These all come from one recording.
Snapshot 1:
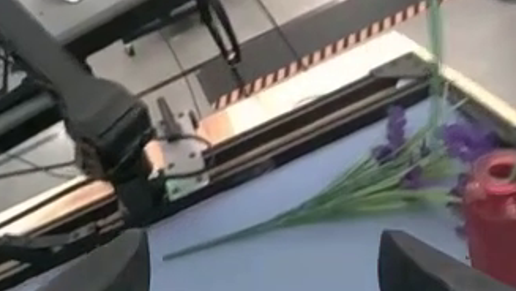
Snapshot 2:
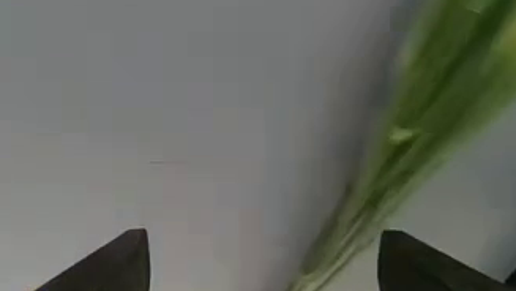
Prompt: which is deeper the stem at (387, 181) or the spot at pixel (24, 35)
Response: The stem at (387, 181)

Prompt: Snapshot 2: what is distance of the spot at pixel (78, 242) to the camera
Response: About 16.2cm

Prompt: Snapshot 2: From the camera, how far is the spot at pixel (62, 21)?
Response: About 12.6cm

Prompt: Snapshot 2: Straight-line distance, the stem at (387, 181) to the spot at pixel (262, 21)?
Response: About 6.2cm

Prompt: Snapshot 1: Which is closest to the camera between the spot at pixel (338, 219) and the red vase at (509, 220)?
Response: The red vase at (509, 220)

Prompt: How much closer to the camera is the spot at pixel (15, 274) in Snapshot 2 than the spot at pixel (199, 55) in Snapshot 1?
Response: 237.0cm

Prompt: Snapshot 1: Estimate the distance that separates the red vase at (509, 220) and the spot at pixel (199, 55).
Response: About 231.2cm

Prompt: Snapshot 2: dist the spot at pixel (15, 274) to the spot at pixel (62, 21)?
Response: About 9.1cm

